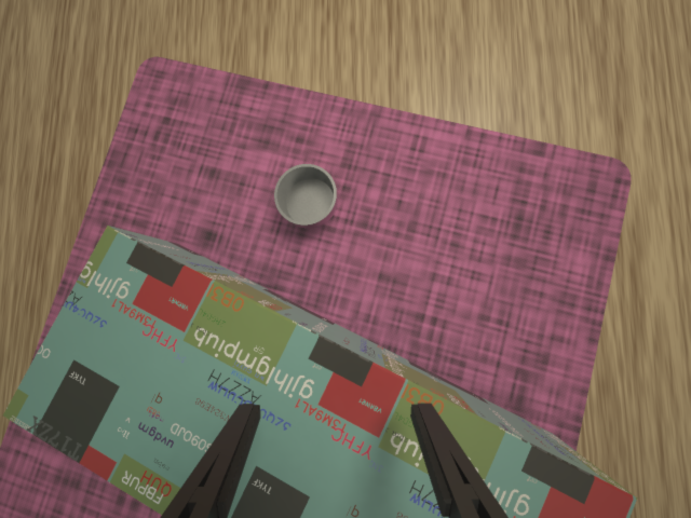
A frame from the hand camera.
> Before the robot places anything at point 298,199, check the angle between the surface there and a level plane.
around 0 deg
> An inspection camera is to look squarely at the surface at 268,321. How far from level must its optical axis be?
around 90 deg
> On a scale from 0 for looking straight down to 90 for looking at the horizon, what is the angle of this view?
around 7 deg
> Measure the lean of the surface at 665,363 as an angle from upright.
around 90 deg
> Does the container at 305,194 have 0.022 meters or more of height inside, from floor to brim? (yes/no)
no
